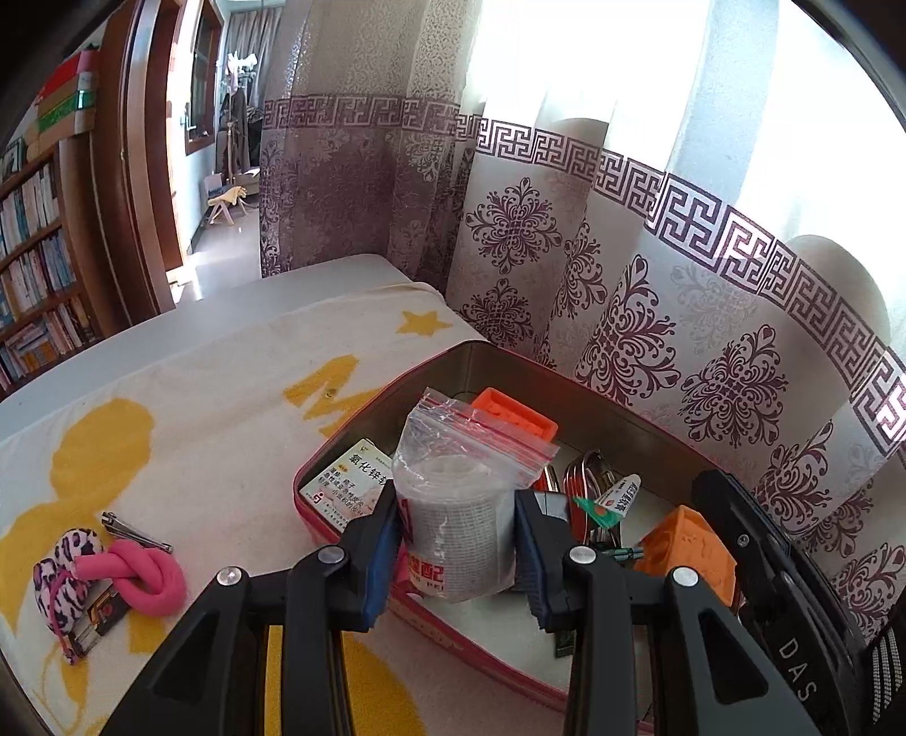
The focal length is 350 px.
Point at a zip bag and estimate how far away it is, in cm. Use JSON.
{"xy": [462, 499], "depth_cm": 9.0}
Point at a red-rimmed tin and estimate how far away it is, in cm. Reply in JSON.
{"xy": [391, 391], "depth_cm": 21.4}
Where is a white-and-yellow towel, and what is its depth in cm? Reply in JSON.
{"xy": [187, 397], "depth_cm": 25.0}
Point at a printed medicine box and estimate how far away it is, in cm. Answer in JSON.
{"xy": [354, 479], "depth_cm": 17.4}
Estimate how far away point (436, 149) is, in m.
0.357
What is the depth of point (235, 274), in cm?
179.2
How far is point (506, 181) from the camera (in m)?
0.372
